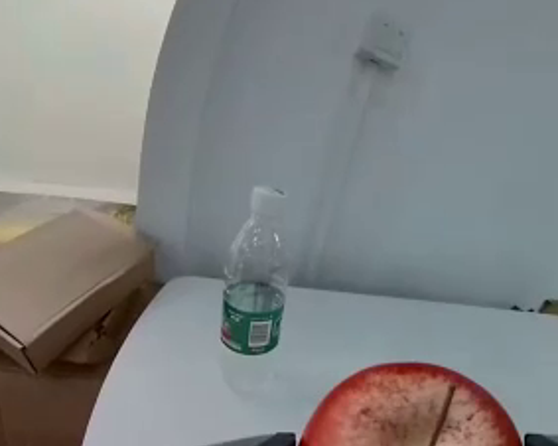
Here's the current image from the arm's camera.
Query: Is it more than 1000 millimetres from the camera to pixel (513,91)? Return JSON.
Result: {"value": false}
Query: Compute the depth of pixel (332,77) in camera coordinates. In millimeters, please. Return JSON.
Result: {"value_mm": 548}
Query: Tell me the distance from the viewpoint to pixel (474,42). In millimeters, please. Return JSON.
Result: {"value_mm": 537}
